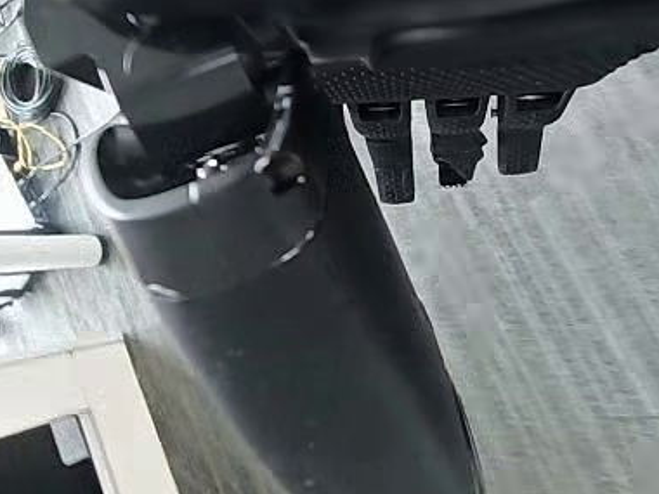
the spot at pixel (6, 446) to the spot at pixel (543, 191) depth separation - 17.8 centimetres
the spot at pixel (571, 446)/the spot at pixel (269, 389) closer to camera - the spot at pixel (269, 389)
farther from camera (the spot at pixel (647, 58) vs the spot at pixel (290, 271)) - the spot at pixel (647, 58)
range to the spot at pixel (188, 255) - 6.5 centimetres
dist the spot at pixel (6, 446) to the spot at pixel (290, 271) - 83.3 centimetres
